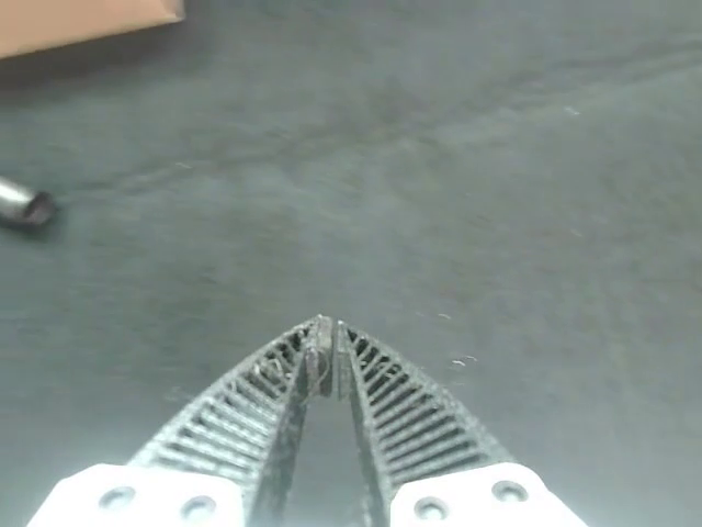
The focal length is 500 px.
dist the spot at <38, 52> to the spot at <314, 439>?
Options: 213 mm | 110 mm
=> 213 mm
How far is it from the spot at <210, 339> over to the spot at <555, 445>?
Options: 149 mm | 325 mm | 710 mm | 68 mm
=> 149 mm
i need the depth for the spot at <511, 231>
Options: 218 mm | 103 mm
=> 218 mm
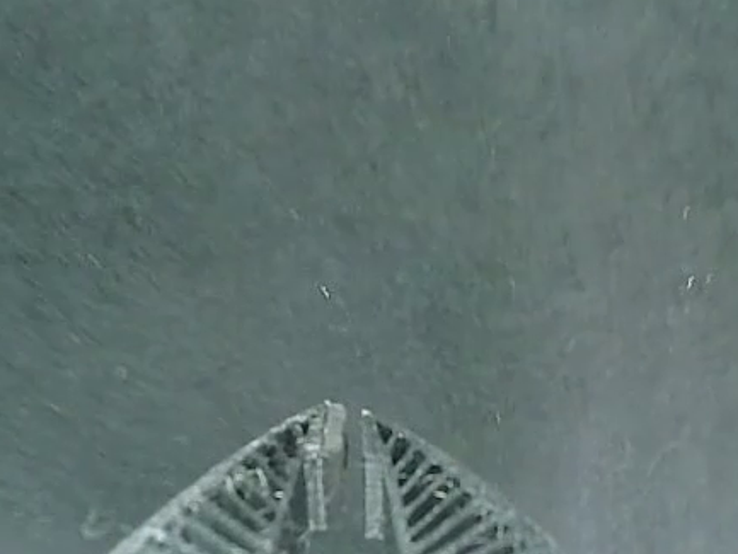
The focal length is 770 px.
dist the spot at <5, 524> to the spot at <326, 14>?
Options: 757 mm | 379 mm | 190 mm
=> 190 mm
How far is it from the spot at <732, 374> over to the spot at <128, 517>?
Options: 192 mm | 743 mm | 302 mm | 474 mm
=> 192 mm
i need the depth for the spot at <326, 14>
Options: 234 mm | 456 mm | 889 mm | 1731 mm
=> 234 mm
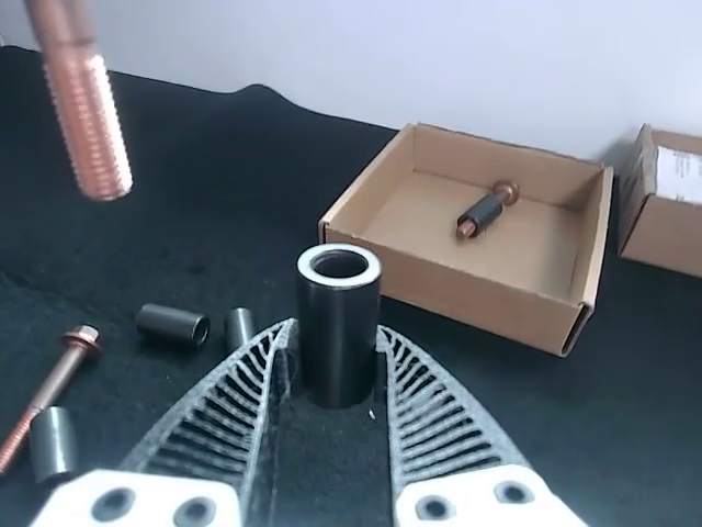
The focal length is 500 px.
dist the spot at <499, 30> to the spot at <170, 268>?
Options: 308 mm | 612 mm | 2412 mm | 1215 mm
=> 308 mm
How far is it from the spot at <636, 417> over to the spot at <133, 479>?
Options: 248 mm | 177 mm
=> 248 mm
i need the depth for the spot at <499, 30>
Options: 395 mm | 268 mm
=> 395 mm
